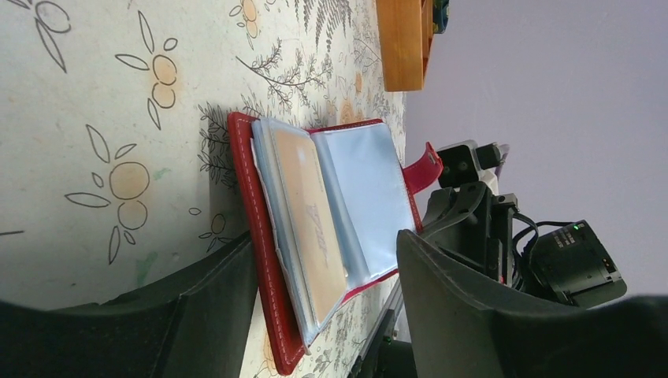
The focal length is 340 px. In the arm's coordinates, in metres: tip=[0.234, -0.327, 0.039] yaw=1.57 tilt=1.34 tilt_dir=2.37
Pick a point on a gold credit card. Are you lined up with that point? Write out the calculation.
Gold credit card: pixel (309, 210)
Where the gripper would land if lowered vertically: (309, 233)
Error right in the picture ≈ 0.008 m
Error up in the picture ≈ 0.009 m
Picture right, in the arm's axes = (cos(yaw), sin(yaw)) = (cos(1.57), sin(1.57)) = (0.001, 1.000)
Picture up, in the arm's axes = (-sin(yaw), cos(yaw)) = (-1.000, 0.001)
Move = error right * picture right + error up * picture up = 0.008 * (0.001, 1.000) + 0.009 * (-1.000, 0.001) = (-0.009, 0.008) m
Goal = tip + move = (0.234, -0.327) + (-0.009, 0.008) = (0.225, -0.319) m
Length of the move = sqrt((-0.009)^2 + 0.008^2) = 0.012 m
Lined up (within 0.02 m)? 0.012 < 0.02, so yes
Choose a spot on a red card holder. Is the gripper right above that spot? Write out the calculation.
Red card holder: pixel (423, 171)
Where the gripper would land if lowered vertically: (309, 233)
Error right in the picture ≈ 0.108 m
Error up in the picture ≈ 0.024 m
Picture right, in the arm's axes = (cos(yaw), sin(yaw)) = (cos(1.57), sin(1.57)) = (0.001, 1.000)
Picture up, in the arm's axes = (-sin(yaw), cos(yaw)) = (-1.000, 0.001)
Move = error right * picture right + error up * picture up = 0.108 * (0.001, 1.000) + 0.024 * (-1.000, 0.001) = (-0.024, 0.108) m
Goal = tip + move = (0.234, -0.327) + (-0.024, 0.108) = (0.210, -0.219) m
Length of the move = sqrt((-0.024)^2 + 0.108^2) = 0.111 m
Lined up (within 0.02 m)? 0.111 >= 0.02, so no
